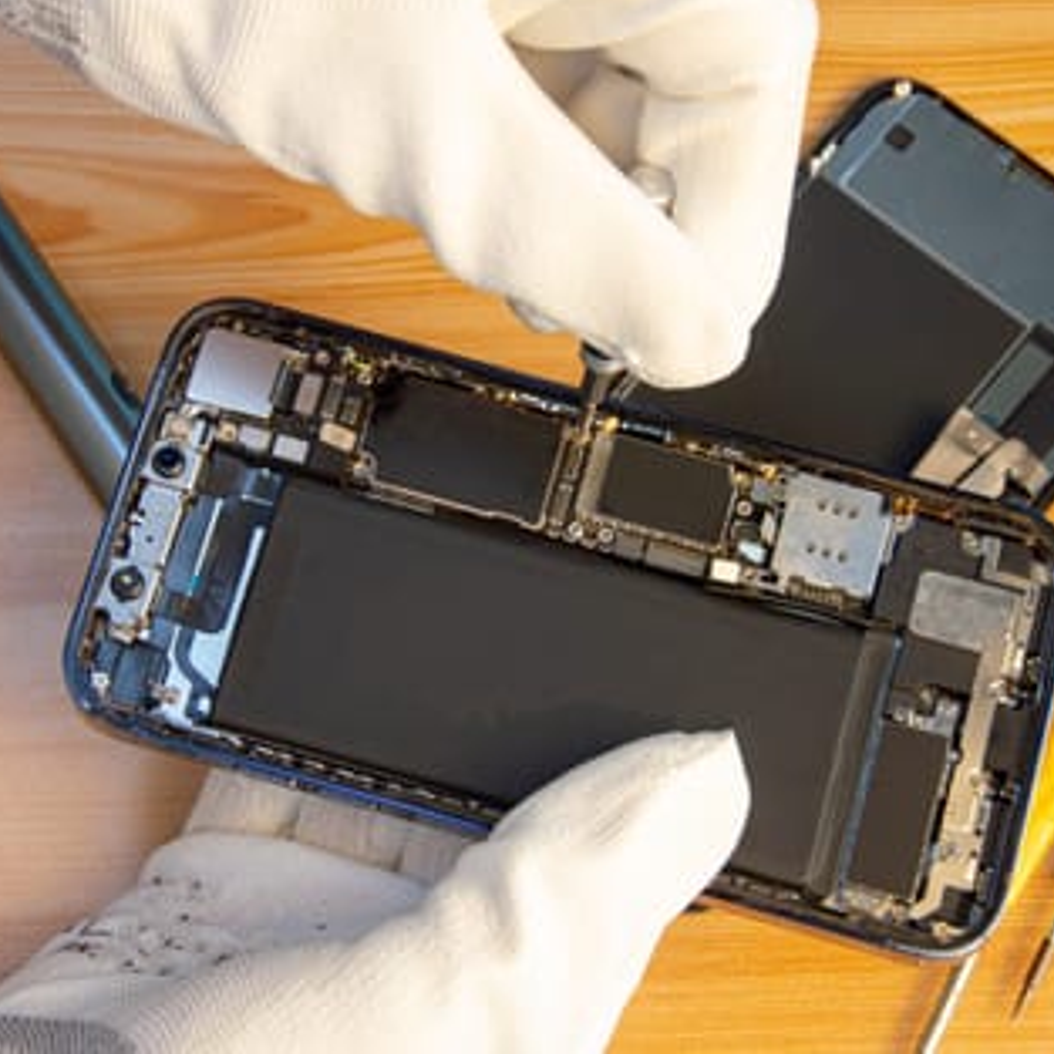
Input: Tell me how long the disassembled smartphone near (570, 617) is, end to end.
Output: 144 mm
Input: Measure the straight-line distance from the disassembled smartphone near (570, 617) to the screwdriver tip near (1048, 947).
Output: 96 mm
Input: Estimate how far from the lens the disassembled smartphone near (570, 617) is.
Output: 379 mm
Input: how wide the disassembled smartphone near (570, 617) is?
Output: 65 mm
